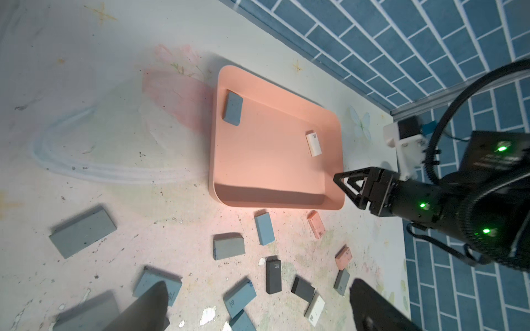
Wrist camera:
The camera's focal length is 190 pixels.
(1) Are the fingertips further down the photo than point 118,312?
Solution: no
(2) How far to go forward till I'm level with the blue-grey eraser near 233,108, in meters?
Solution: approximately 0.243 meters
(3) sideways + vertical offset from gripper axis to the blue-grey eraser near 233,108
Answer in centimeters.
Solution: left by 4.1 centimeters and up by 4.7 centimeters
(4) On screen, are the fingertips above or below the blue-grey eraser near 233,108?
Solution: below
